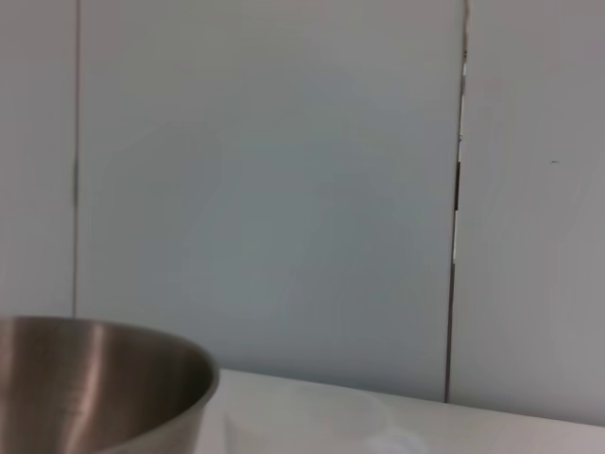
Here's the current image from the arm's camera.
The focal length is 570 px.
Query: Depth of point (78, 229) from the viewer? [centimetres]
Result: Roughly 64.5cm.
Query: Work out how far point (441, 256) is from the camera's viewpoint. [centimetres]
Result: Roughly 50.5cm.
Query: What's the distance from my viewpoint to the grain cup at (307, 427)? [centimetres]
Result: Roughly 44.8cm.
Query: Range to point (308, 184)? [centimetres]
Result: Roughly 54.2cm.
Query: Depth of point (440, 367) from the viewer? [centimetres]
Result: Roughly 51.5cm.
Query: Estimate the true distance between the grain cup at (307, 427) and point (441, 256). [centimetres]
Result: Roughly 18.5cm.
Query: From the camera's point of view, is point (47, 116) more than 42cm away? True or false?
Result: True.
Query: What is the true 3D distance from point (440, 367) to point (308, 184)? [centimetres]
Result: Roughly 20.5cm.
